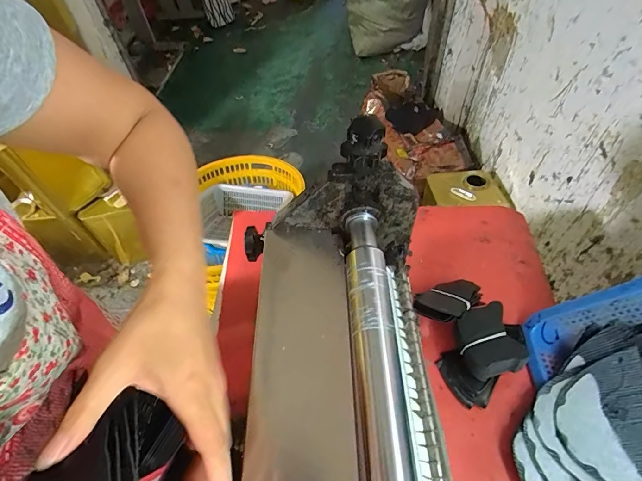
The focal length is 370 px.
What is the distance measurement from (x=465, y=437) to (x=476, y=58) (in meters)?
1.614

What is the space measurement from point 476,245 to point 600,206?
0.438m

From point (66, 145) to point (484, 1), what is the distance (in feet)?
5.663

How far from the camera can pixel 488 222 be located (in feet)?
2.309

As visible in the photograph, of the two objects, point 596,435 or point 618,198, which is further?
point 618,198

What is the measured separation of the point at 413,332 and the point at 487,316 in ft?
0.559

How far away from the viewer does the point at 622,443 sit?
0.440 meters

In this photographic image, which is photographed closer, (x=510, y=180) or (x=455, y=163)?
(x=510, y=180)

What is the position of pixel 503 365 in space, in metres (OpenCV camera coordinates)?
(0.251, 0.172, 0.507)

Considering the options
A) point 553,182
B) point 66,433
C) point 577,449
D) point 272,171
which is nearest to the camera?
point 66,433

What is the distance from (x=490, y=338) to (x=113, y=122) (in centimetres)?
51.4

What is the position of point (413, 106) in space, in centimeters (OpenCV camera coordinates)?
(46.7, -67.6, 185.2)

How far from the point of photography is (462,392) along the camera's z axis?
0.524m

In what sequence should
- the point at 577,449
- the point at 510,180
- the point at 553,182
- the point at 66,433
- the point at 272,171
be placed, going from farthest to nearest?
the point at 272,171
the point at 510,180
the point at 553,182
the point at 577,449
the point at 66,433

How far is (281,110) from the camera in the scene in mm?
2306

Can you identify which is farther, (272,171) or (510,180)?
(272,171)

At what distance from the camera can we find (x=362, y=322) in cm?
35.2

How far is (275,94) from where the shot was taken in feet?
7.950

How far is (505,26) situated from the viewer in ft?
4.826

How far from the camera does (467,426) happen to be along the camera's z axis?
49.8 cm

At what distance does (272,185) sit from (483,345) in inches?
46.55

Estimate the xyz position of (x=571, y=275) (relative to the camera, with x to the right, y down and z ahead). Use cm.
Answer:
(67.3, 9.4, 98.8)

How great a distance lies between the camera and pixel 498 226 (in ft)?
2.283
